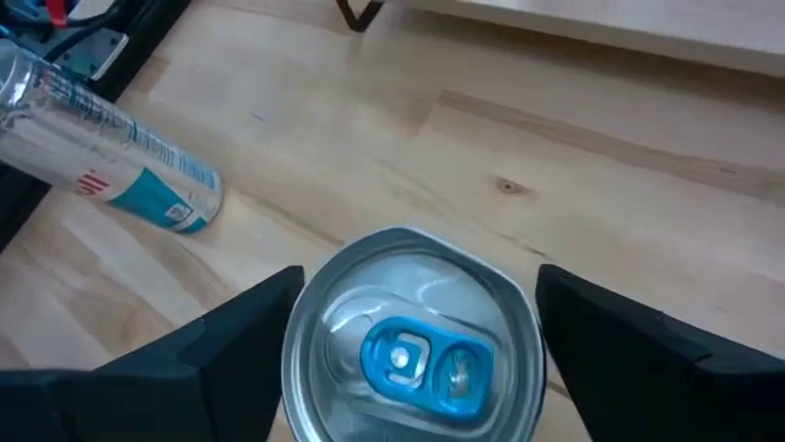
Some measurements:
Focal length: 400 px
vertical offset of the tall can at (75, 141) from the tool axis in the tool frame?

In the tool frame, the vertical correction needed to align with the tall can at (75, 141) is 2.3 cm up.

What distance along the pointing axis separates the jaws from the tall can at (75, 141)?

9.8 cm forward.

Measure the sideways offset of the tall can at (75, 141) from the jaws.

Roughly 16.5 cm left for the tall can at (75, 141).

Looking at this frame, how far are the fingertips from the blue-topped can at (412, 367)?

The gap is 3.3 cm.

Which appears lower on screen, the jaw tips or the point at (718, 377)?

The point at (718, 377) is lower in the photo.

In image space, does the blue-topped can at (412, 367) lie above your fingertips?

No.

